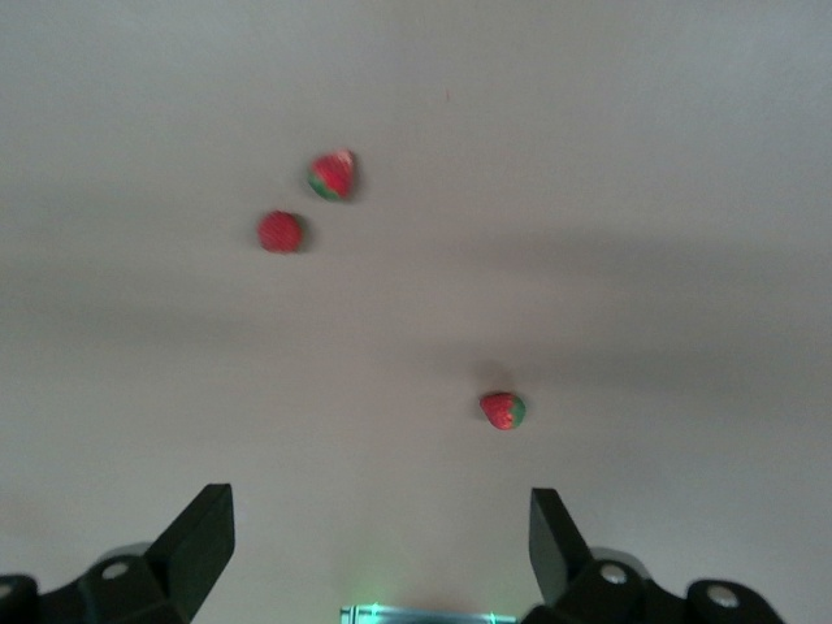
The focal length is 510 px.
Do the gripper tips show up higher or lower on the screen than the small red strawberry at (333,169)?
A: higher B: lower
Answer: B
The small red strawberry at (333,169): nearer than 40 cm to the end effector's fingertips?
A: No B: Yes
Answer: B
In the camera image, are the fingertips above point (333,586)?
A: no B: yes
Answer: B
